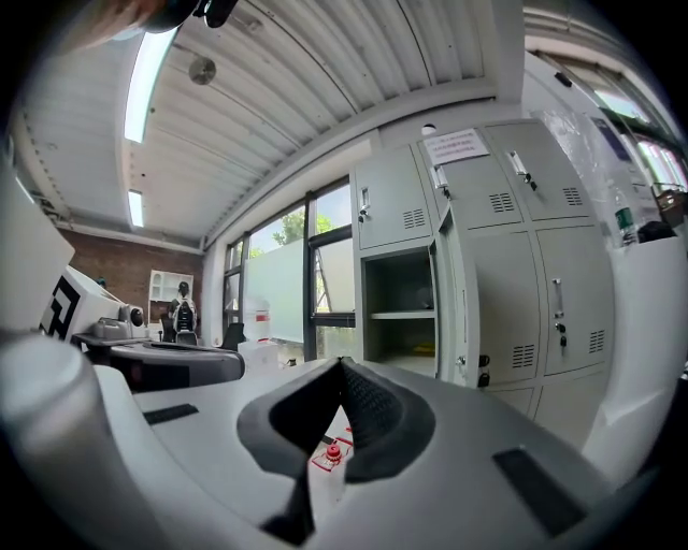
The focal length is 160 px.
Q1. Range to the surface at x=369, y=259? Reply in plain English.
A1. The surface at x=369, y=259 appears at a camera distance of 0.60 meters.

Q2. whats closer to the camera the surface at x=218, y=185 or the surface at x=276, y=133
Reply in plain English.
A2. Looking at the surface at x=218, y=185 and the surface at x=276, y=133, the camera sits closer to the surface at x=276, y=133.

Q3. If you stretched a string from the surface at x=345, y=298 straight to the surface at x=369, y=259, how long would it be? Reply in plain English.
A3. The direct distance between the surface at x=345, y=298 and the surface at x=369, y=259 works out to 1.07 meters.

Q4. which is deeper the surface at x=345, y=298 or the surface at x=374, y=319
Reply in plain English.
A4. Checking the surface at x=345, y=298 against the surface at x=374, y=319, the farther from the camera turns out to be the surface at x=345, y=298.

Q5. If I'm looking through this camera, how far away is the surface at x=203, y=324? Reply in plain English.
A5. Relative to the camera, the surface at x=203, y=324 sits at a depth of 3.04 meters.

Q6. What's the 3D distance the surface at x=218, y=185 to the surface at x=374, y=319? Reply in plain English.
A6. The segment joining the surface at x=218, y=185 and the surface at x=374, y=319 has a length of 2.70 meters.

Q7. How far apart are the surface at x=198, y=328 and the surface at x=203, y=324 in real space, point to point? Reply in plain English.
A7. The Euclidean distance from the surface at x=198, y=328 to the surface at x=203, y=324 measures 0.39 meters.

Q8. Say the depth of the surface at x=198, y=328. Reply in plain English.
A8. The surface at x=198, y=328 appears at a camera distance of 3.16 meters.

